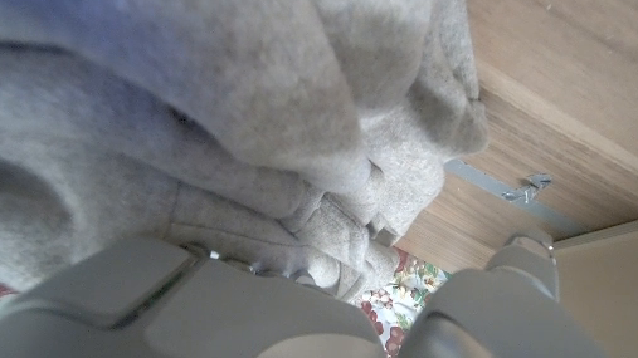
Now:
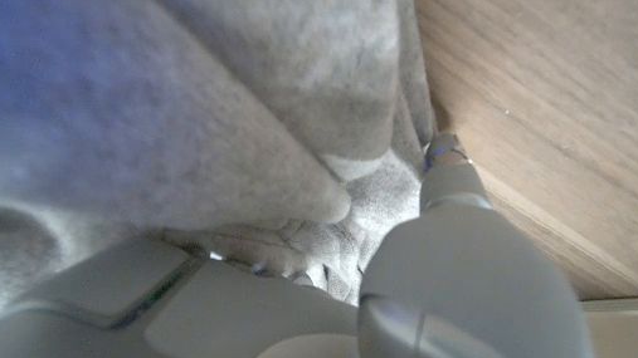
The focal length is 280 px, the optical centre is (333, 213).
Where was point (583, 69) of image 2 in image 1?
out of view
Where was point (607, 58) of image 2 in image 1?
out of view
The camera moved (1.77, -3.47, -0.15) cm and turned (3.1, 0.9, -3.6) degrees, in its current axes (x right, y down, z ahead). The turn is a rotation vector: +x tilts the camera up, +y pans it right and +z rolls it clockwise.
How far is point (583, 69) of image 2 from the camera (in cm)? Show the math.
Same point in image 1: out of view, so can't triangulate
Depth ≈ 12.4 cm
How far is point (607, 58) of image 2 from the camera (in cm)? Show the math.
Same point in image 1: out of view, so can't triangulate
Depth ≈ 11.9 cm
